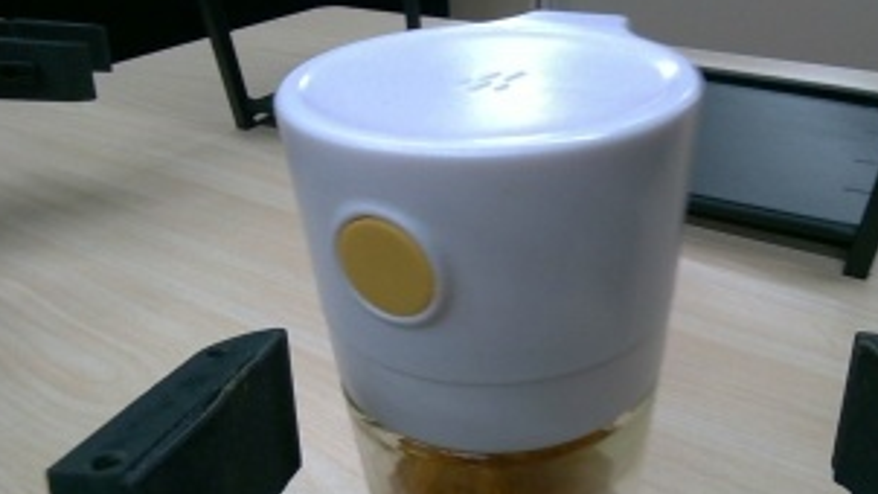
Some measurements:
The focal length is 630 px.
Query: Please report the distance between the lens and the yellow button.
[A] 9 cm
[B] 14 cm
Result: [A] 9 cm
Query: Width of the yellow button greater than 3 cm?
[A] No
[B] Yes
Result: [A] No
